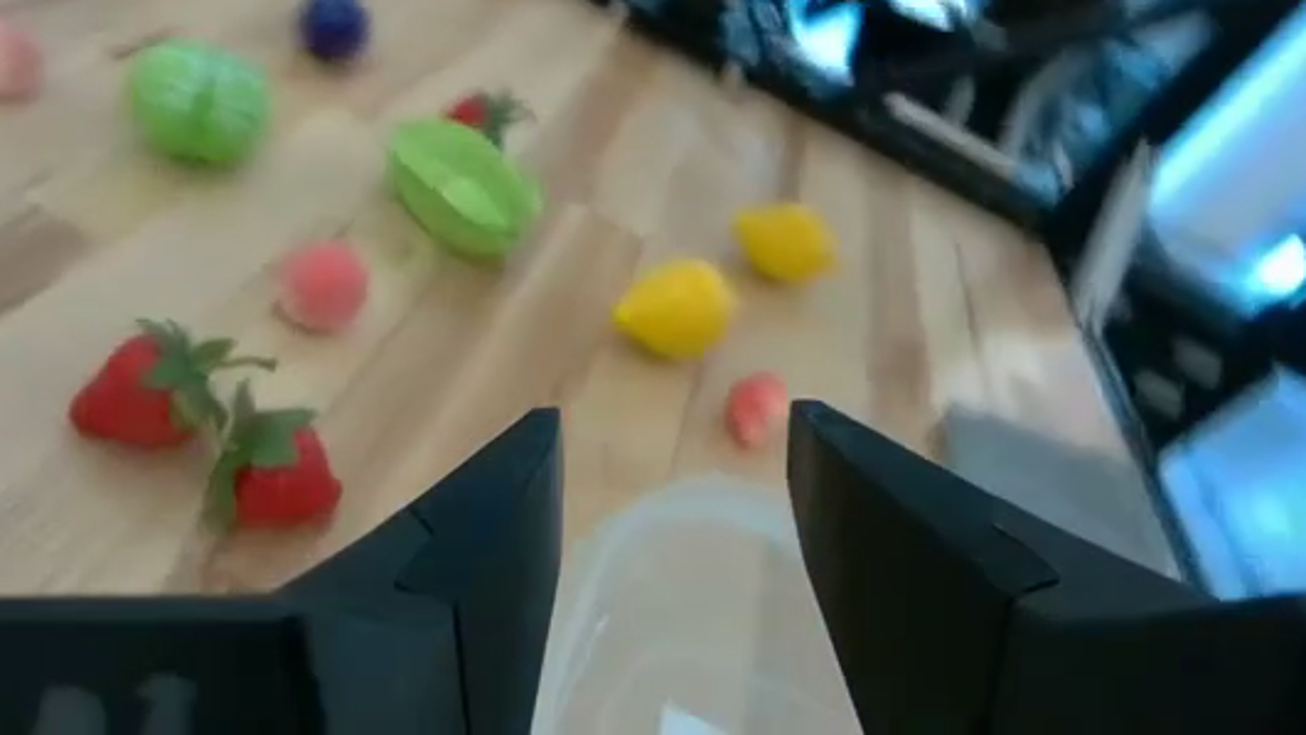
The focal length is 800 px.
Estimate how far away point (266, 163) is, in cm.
34.8
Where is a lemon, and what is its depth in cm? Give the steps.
Pixel: (675, 308)
Edges: (643, 346), (716, 273)
Apparent span = sqrt((716 - 643)^2 + (346 - 273)^2) = 103 px
Actual span: about 4.5 cm
Distance = focal length * actual span / apparent span = 800 * 4.5 / 103 = 35.0 cm
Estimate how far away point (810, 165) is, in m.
0.601
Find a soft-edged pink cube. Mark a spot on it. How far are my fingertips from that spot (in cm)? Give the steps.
Where the fingertips would meet: at (672, 439), depth: about 11.0 cm
Soft-edged pink cube: at (325, 281), depth: about 28.0 cm
Forward = object depth - fingertip depth = 28.0 - 11.0 = 17.0 cm
Right of the fingertips: about -10.6 cm
Down from the fingertips: about -2.6 cm
Distance = sqrt(forward^2 + right^2 + down^2) = sqrt(17.0^2 + (-10.6)^2 + (-2.6)^2) = 20.2 cm
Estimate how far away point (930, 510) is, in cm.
7.2
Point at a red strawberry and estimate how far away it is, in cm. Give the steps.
Pixel: (143, 404)
Edges: (119, 348), (206, 423)
Apparent span = sqrt((206 - 119)^2 + (423 - 348)^2) = 115 px
Actual span: about 3.3 cm
Distance = focal length * actual span / apparent span = 800 * 3.3 / 115 = 23.0 cm
